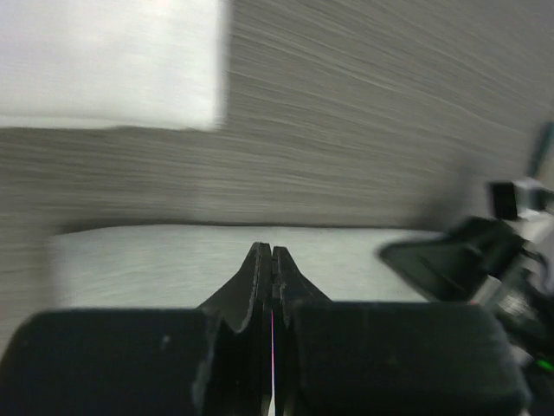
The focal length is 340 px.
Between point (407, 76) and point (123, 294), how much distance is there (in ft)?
0.967

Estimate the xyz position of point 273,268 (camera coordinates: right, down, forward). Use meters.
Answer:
(-0.002, 0.019, 0.111)

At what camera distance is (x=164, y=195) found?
0.207 m

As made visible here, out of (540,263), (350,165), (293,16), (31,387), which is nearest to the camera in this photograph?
(31,387)

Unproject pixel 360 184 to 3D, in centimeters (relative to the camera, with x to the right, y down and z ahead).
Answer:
(7.3, -2.3, 30.1)

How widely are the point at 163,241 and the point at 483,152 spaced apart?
0.390 m

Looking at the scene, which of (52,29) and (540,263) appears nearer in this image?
(52,29)

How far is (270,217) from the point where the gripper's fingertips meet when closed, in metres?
0.105

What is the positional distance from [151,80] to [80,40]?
0.032 metres

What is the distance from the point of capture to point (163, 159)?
0.666ft

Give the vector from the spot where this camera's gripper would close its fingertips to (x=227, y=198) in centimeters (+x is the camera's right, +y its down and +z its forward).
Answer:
(-3.1, -2.6, 8.2)

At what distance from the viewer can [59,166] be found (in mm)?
174

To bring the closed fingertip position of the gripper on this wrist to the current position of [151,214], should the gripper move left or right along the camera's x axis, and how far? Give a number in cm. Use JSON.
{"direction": "left", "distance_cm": 7.3}

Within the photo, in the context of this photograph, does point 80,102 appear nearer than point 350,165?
Yes

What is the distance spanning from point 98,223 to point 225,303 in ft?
0.459

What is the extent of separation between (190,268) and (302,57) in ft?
0.551

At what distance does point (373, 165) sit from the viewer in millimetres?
306

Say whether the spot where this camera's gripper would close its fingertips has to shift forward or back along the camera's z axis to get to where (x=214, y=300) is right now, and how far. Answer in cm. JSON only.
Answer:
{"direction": "back", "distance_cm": 6.4}

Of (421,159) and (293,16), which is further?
(421,159)

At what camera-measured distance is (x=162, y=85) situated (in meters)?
0.170

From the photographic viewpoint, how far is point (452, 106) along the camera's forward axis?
0.358 metres

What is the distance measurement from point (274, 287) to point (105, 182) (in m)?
0.138

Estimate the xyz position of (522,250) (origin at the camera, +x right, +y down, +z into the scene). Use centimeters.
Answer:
(22.4, 3.7, 30.8)

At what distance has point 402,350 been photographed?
0.031 meters

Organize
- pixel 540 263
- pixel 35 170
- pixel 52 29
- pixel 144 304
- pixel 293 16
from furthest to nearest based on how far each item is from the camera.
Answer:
pixel 540 263 > pixel 293 16 > pixel 144 304 > pixel 35 170 > pixel 52 29

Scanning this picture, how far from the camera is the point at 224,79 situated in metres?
0.216

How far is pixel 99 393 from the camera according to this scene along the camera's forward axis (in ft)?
0.095
